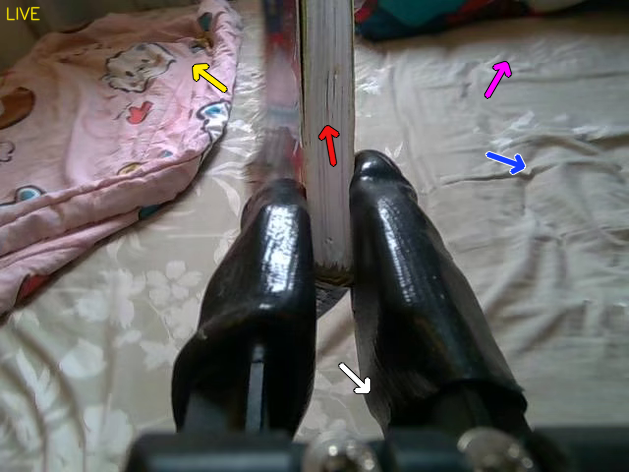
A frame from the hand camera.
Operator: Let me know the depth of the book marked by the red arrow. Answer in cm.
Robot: about 7.2 cm
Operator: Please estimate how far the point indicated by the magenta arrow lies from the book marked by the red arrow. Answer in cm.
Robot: about 89.1 cm
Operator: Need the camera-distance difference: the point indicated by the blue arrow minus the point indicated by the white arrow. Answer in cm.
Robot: about 52.2 cm
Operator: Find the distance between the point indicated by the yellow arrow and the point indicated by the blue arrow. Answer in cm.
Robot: about 72.2 cm
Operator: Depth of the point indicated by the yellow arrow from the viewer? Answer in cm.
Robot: about 90.0 cm
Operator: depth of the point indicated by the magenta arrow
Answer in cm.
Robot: about 79.7 cm
